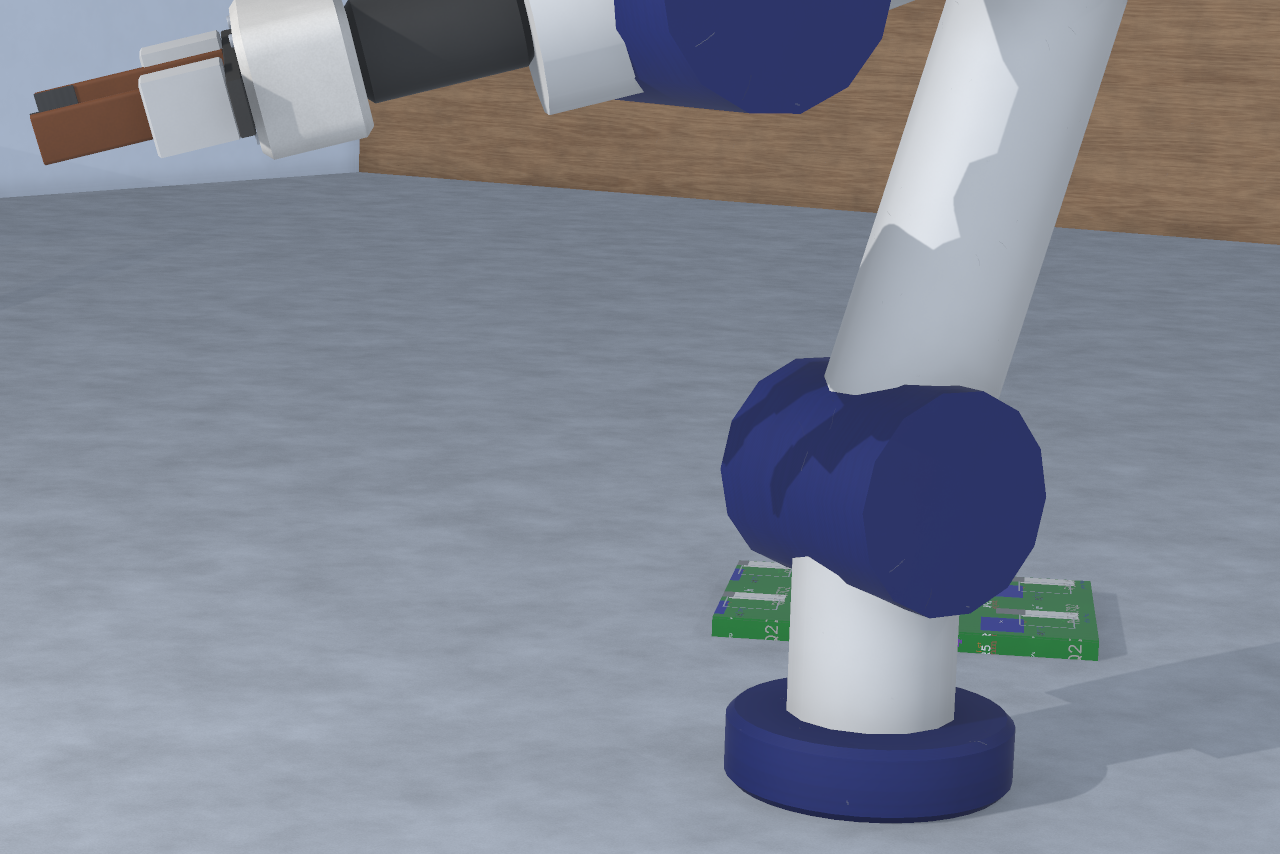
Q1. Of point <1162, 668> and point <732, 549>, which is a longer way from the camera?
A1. Point <732, 549>

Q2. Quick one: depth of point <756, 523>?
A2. 1.21 meters

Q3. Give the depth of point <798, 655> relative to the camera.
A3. 1.20 meters

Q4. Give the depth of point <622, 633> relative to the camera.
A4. 1.49 meters

